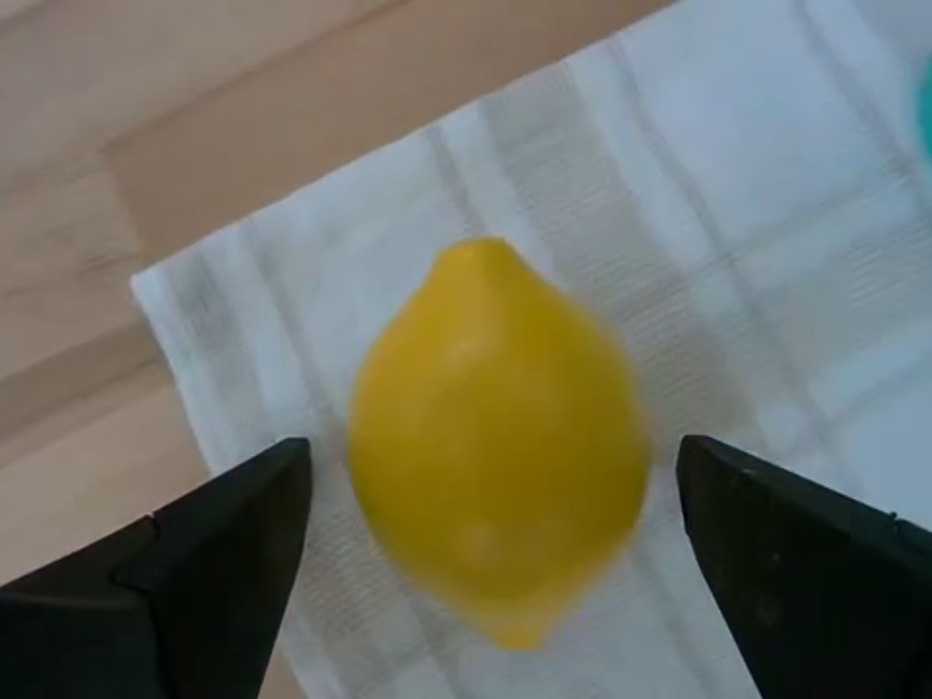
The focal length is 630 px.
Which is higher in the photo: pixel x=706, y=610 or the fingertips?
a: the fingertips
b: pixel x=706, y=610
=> a
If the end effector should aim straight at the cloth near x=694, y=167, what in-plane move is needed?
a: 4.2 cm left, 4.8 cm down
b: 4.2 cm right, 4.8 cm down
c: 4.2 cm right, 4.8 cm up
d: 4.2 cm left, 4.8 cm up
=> c
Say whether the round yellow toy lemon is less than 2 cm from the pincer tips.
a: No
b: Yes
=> a
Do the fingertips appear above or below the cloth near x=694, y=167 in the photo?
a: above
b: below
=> b
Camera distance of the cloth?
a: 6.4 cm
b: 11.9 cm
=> b
